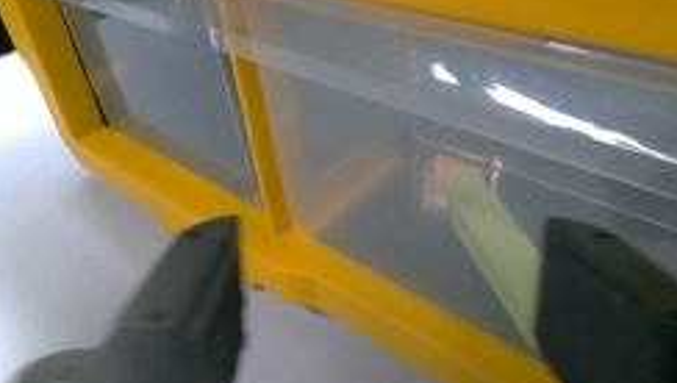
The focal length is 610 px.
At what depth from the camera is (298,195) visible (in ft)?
0.59

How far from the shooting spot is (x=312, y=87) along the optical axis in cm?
15.4

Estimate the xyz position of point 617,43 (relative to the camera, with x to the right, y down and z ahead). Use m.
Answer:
(0.040, -0.021, 0.086)

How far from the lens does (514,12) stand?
3.75 inches

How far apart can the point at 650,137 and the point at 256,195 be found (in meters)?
0.13

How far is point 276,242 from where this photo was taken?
190 mm

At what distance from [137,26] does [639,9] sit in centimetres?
16.6

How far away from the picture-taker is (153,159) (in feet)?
0.78

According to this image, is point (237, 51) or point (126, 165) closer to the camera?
point (237, 51)

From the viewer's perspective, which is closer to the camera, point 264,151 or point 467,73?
point 467,73

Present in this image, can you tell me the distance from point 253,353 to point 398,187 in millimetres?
74

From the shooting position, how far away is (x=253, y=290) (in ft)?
0.68

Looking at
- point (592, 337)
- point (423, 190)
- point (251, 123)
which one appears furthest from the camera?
point (251, 123)

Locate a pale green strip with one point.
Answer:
[495,248]

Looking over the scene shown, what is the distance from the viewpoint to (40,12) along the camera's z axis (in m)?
0.23

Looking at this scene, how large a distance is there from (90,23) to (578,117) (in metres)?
0.19

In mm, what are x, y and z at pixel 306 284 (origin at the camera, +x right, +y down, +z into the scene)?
(-10, 28, 180)

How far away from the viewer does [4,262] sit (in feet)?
0.77
